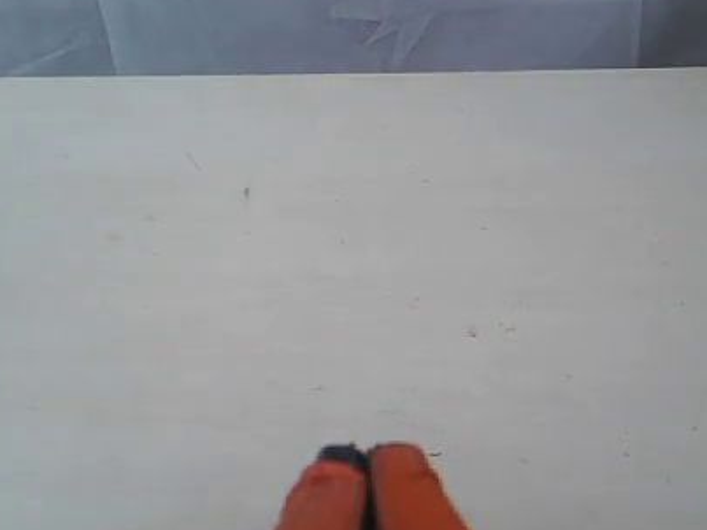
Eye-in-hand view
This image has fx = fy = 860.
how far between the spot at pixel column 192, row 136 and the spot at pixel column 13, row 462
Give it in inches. about 11.4 inches
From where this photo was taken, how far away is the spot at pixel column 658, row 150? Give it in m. about 0.552 meters
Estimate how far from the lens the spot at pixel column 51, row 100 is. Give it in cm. about 64.4 centimeters
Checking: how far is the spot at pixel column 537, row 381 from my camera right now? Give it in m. about 0.382 meters
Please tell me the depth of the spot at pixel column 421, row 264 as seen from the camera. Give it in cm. about 46.0 centimeters
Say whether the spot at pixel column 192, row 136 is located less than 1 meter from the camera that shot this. yes
